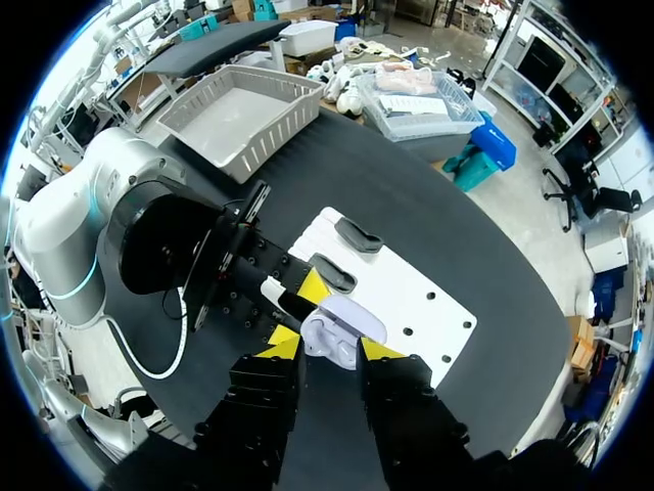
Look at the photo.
- Estimate depth: point [246, 244]. In cm, please. Digits only.
= 14.5
- I'd like the distance from the camera to point [201, 137]. In cm, please. Digits only.
= 37.7
- Now find how far point [246, 244] is from point [249, 342]. In cm, please. Digits only.
= 19.9
- What's the as-the-crow-flies distance from point [209, 179] to point [387, 94]? In cm, please. Digits only.
= 61.5
